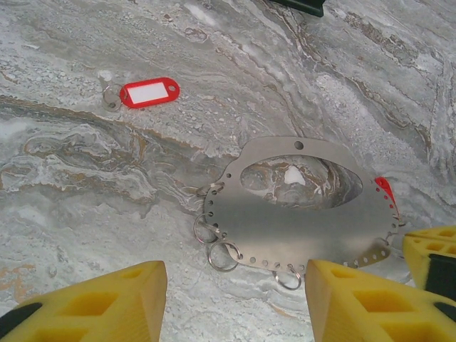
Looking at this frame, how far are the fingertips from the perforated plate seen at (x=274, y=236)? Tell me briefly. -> I'd put it at 13.5 centimeters.
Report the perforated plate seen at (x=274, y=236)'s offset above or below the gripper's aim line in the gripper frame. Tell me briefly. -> It's 7.2 centimeters down.
